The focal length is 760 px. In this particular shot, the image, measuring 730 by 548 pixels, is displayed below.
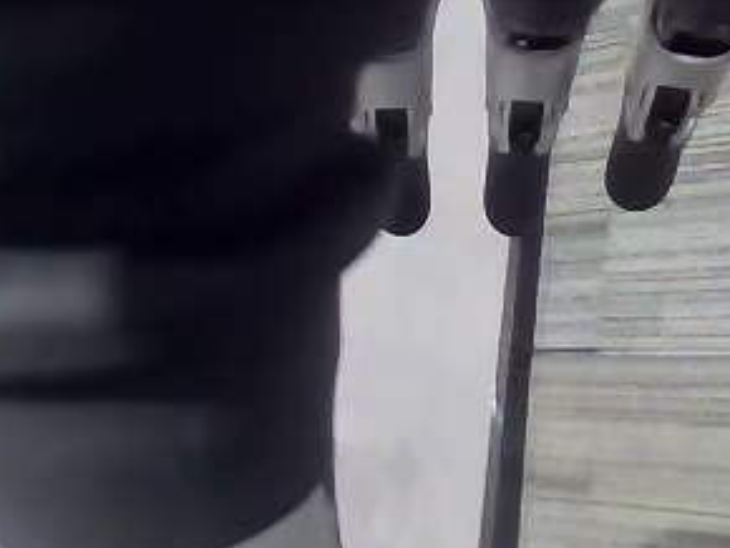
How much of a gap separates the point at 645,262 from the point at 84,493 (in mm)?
695

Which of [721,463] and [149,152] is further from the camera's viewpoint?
[721,463]

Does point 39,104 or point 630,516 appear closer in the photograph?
point 39,104

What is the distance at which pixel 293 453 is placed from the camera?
0.06 meters

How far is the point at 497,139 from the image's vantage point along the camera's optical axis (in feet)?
0.56

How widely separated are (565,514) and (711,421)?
15.1 centimetres

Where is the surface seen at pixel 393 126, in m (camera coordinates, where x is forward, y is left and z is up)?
(0.156, -0.006, 0.028)

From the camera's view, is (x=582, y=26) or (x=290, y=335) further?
(x=582, y=26)

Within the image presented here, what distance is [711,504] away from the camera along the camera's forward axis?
57.9cm

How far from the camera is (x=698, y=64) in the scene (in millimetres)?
126

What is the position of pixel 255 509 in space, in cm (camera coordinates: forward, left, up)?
(6.3, 0.9, -2.0)

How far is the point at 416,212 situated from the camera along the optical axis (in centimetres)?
18.8

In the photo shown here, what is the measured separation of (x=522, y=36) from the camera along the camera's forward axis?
140mm

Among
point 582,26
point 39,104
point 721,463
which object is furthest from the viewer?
point 721,463

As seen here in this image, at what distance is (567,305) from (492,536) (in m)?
0.23

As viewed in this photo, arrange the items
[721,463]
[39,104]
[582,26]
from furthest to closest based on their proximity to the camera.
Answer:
[721,463]
[582,26]
[39,104]

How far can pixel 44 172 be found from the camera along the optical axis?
0.160ft

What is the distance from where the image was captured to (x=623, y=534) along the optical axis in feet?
2.00

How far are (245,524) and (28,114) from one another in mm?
35

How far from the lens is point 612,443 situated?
2.117ft

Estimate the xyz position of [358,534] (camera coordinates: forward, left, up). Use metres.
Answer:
(0.513, 0.005, -0.182)

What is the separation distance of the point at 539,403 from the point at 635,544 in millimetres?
159

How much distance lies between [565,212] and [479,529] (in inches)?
12.81
